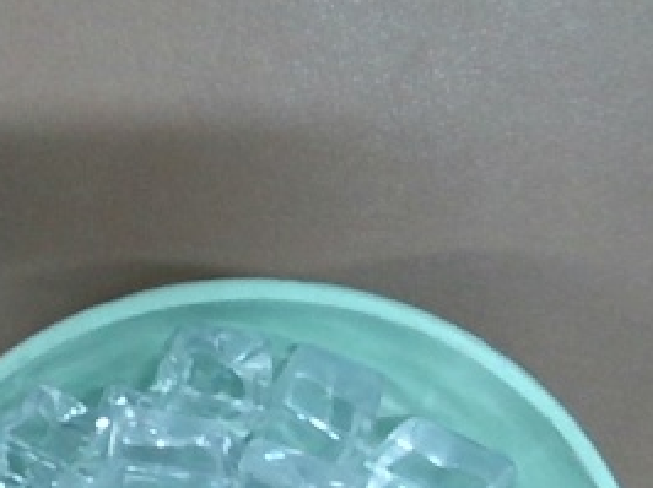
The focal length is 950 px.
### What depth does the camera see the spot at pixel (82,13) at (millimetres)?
188

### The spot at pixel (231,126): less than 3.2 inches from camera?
no

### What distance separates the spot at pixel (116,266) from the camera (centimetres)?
19.6

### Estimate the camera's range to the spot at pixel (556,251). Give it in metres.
0.203

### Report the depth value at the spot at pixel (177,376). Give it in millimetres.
182

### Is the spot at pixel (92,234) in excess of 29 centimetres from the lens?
no

